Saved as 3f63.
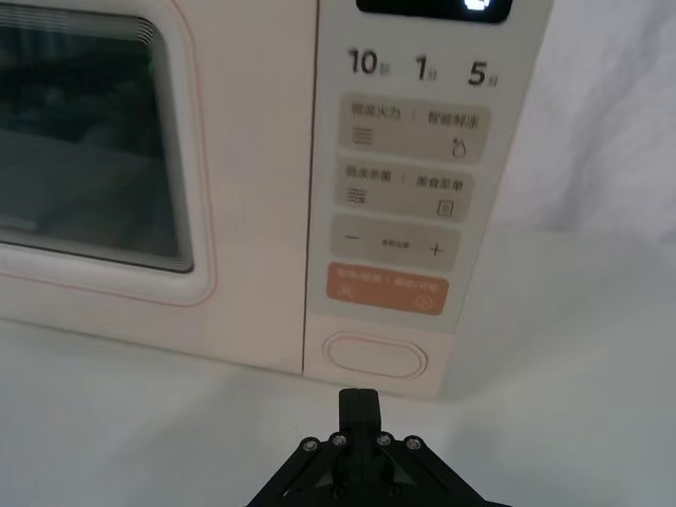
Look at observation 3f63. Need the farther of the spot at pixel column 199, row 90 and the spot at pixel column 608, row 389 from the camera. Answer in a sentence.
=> From the camera's viewpoint, the farther of the spot at pixel column 199, row 90 and the spot at pixel column 608, row 389 is the spot at pixel column 608, row 389.
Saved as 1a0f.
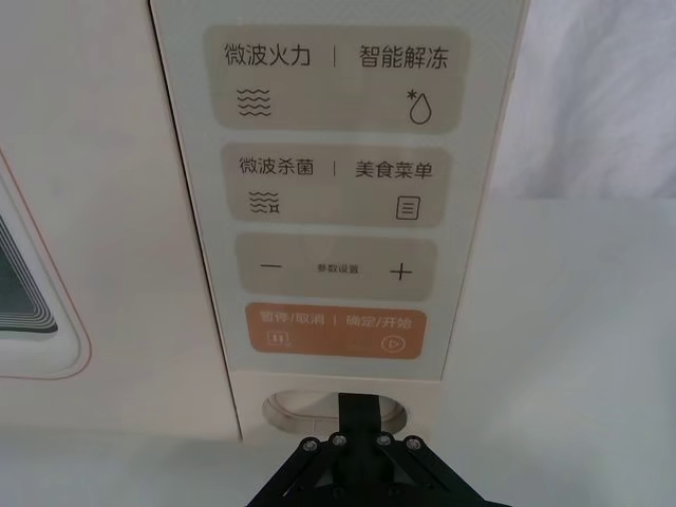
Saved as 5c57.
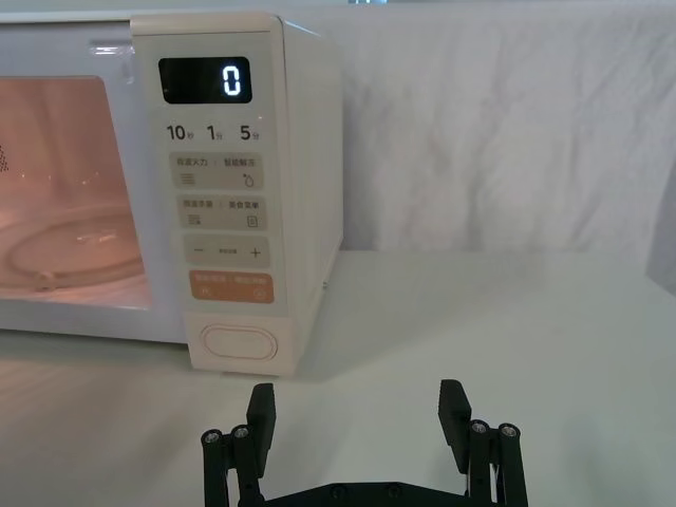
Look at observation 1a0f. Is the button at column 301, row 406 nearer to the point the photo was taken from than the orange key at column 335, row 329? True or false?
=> False.
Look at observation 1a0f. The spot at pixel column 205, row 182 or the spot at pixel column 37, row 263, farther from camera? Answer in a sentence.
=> Of the spot at pixel column 205, row 182 and the spot at pixel column 37, row 263, the more distant from the viewpoint is the spot at pixel column 37, row 263.
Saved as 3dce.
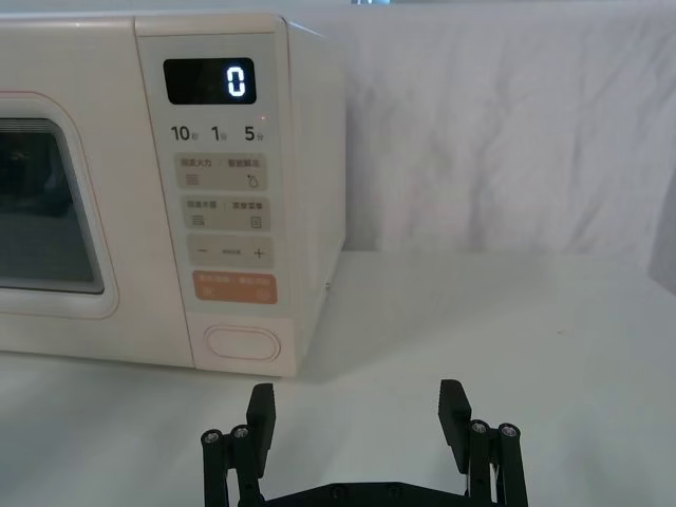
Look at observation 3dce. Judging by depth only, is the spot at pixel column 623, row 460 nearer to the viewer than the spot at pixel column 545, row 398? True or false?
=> True.
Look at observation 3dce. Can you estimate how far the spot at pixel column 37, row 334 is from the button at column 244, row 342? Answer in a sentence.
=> Measured point to point, the button at column 244, row 342 and the spot at pixel column 37, row 334 are 17.4 centimetres apart.
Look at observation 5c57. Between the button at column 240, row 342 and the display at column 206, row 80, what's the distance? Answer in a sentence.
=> The Euclidean distance from the button at column 240, row 342 to the display at column 206, row 80 measures 17.5 centimetres.
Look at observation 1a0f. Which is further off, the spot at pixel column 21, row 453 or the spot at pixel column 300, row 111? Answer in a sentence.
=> Depth comparison of the spot at pixel column 21, row 453 and the spot at pixel column 300, row 111: the farther is the spot at pixel column 21, row 453.
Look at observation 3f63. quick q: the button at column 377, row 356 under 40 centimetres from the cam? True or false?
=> True.
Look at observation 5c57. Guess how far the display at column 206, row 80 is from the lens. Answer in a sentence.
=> The camera's distance to the display at column 206, row 80 comes out to 22.9 centimetres.
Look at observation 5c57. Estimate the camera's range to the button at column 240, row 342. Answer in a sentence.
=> The distance from the camera to the button at column 240, row 342 is 30.1 centimetres.
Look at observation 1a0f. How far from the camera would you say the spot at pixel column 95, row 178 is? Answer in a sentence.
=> The range from the camera to the spot at pixel column 95, row 178 is 11.2 centimetres.
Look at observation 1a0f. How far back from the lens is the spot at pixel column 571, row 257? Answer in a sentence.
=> Seen from the camera, the spot at pixel column 571, row 257 lies at a depth of 33.1 centimetres.
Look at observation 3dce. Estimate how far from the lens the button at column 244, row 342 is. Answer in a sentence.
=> The button at column 244, row 342 appears at a camera distance of 30.0 centimetres.
